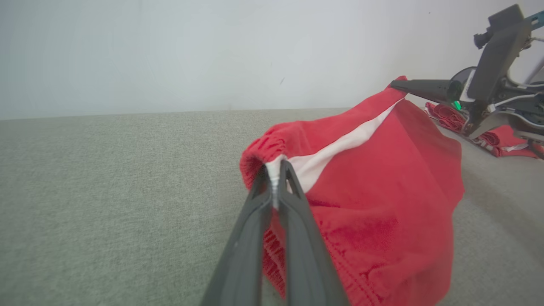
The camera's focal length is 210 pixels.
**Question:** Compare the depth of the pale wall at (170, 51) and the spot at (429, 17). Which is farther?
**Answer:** spot at (429, 17)

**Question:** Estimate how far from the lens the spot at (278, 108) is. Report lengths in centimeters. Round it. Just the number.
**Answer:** 55

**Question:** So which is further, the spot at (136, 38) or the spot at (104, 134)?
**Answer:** spot at (136, 38)

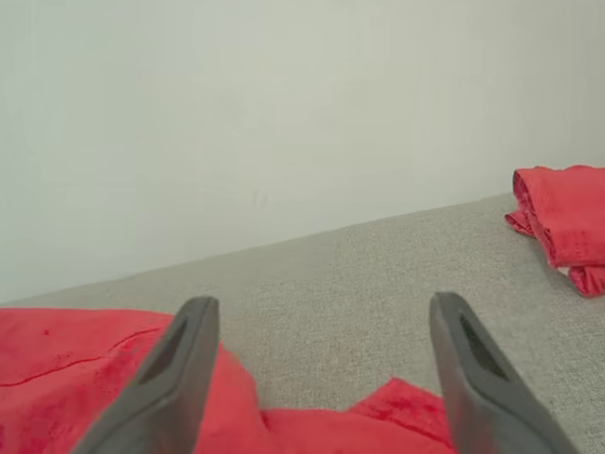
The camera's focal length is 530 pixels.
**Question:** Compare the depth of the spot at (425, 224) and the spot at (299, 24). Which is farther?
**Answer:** spot at (299, 24)

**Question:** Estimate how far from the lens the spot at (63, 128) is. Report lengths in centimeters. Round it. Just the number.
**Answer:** 65

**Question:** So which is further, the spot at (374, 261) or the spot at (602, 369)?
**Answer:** spot at (374, 261)

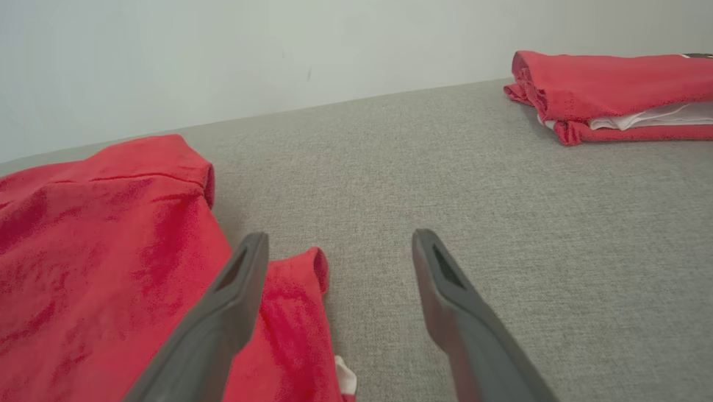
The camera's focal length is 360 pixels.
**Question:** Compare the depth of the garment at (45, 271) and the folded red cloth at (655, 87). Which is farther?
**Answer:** folded red cloth

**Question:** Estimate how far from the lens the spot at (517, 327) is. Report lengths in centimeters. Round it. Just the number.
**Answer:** 15

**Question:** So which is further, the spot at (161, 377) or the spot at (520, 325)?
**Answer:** spot at (520, 325)

